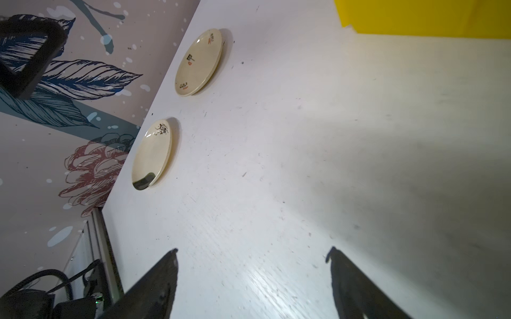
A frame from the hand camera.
* **fingers to the yellow bin located at (432, 18) forward along the gripper's pointing direction (cm):** 11.4
* **lateral correction for the yellow bin located at (432, 18):** right
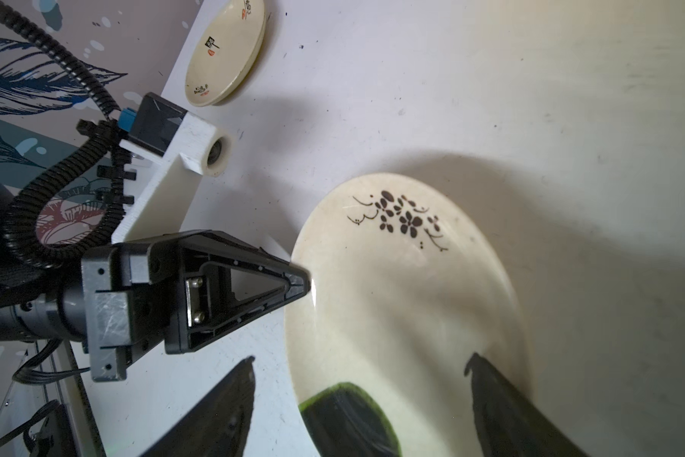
* **fingers to the cream plate located at (409, 303) forward along the gripper's pointing direction (cm):** 4.3
* **lateral correction for the cream plate located at (409, 303):** right
